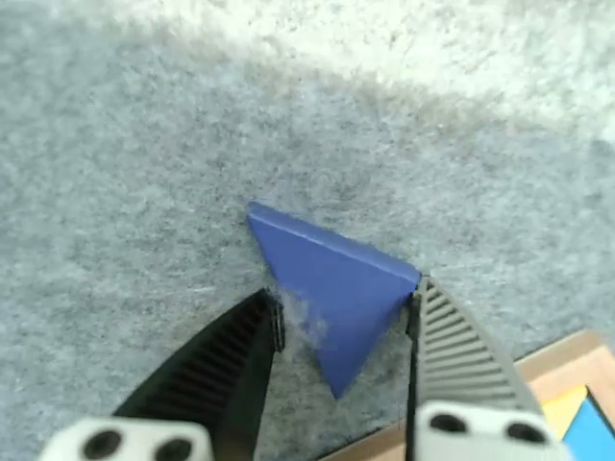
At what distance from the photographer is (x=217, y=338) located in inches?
3.99

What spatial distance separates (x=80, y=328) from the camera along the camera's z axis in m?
0.127

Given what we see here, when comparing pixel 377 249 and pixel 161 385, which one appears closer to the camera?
pixel 161 385

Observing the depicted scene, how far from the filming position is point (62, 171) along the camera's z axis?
4.18 inches

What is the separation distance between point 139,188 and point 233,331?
0.042 metres

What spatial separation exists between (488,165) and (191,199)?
73mm

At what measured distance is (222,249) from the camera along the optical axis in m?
0.115

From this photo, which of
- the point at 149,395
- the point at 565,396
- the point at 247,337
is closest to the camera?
the point at 149,395

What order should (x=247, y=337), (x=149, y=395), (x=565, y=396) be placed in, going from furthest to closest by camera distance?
1. (x=565, y=396)
2. (x=247, y=337)
3. (x=149, y=395)

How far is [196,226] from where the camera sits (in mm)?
112

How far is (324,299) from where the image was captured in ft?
0.370

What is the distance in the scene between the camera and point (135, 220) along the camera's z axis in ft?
0.367

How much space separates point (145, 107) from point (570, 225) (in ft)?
0.356

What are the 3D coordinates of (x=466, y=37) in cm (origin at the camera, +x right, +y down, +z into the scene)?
(3.4, -4.1, 9.3)

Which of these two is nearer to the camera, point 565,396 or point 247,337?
point 247,337

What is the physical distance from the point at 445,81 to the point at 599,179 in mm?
47

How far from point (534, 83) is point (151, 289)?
109mm

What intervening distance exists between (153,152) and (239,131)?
2.2cm

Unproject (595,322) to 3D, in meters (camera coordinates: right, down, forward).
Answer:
(0.083, 0.027, 0.125)

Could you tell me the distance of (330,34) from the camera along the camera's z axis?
9.2 centimetres

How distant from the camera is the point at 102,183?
0.353 feet

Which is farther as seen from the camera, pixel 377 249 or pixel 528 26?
pixel 377 249

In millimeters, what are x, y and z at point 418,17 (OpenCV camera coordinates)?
(23, -44, 91)
